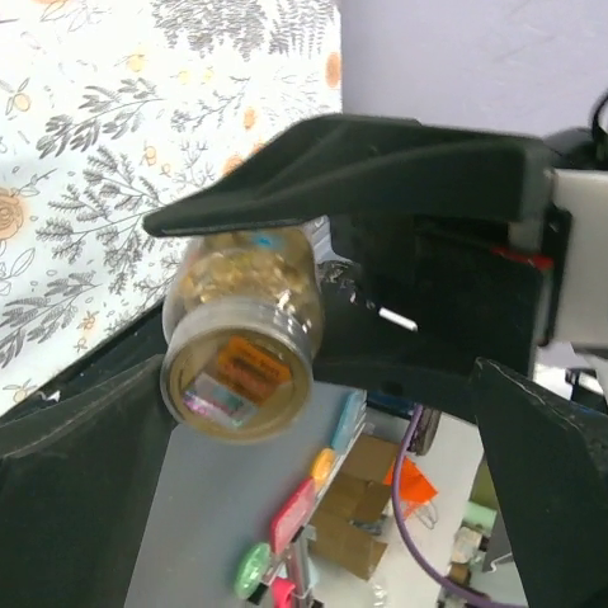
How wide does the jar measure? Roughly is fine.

approx. 47 millimetres

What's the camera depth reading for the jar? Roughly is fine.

approx. 127 millimetres

